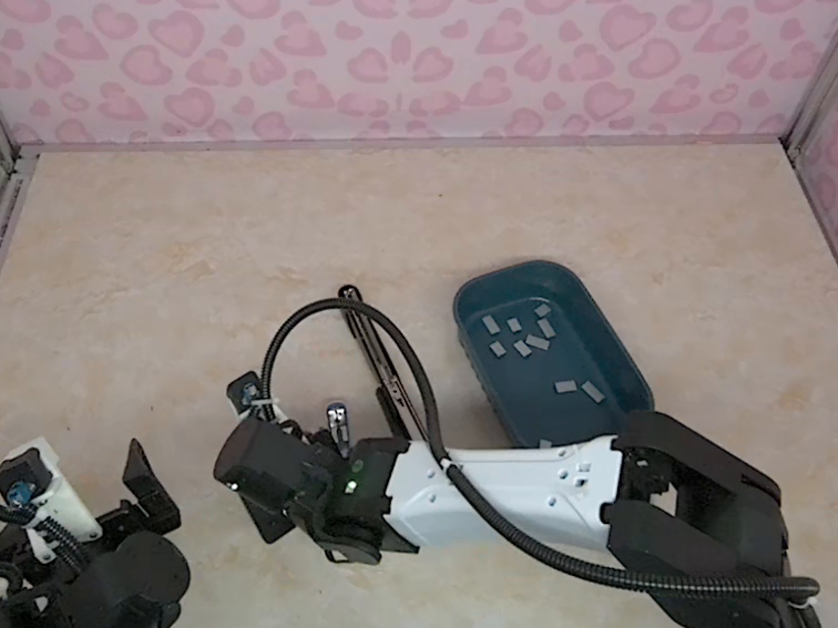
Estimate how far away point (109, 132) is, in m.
1.253
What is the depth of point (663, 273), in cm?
108.4
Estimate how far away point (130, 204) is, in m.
1.187
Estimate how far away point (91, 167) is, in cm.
121.7
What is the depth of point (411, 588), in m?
0.836
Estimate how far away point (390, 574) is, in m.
0.846
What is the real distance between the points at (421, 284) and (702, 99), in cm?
51.4
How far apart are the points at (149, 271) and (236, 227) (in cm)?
13.0
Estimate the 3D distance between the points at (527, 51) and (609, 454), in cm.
74.0
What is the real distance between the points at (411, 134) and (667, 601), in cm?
85.0
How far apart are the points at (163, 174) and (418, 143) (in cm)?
38.0
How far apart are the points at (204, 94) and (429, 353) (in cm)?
50.3
